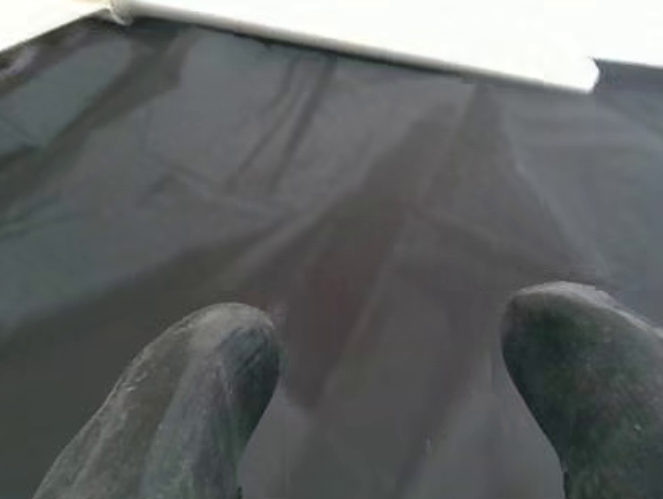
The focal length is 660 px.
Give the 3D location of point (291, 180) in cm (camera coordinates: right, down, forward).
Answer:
(-1.8, -3.2, 30.0)

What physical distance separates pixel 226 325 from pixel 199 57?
37.9 cm

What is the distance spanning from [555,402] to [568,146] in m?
0.299

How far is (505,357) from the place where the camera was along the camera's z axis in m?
0.102

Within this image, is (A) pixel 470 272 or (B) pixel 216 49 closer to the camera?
(A) pixel 470 272

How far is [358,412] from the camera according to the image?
177 millimetres

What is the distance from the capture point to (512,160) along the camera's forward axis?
335 millimetres

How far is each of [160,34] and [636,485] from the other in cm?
46.4

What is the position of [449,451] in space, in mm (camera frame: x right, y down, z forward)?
(30, 52, 167)

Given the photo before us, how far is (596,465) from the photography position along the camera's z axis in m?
0.076

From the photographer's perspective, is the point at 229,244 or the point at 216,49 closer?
the point at 229,244

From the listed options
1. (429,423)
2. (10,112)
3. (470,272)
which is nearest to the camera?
(429,423)

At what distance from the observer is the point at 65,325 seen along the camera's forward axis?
20.0 cm

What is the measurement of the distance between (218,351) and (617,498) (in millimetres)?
49

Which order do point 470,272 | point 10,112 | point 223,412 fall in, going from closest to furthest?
point 223,412 < point 470,272 < point 10,112

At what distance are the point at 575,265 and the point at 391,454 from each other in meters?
0.125

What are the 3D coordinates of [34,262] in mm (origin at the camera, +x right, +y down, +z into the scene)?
(-103, 4, 229)

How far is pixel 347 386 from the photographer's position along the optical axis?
18.5 centimetres

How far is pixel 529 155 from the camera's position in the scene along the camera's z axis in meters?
0.341

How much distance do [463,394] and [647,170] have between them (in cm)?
21.3

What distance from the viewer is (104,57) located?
1.389ft

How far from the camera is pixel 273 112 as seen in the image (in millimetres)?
373
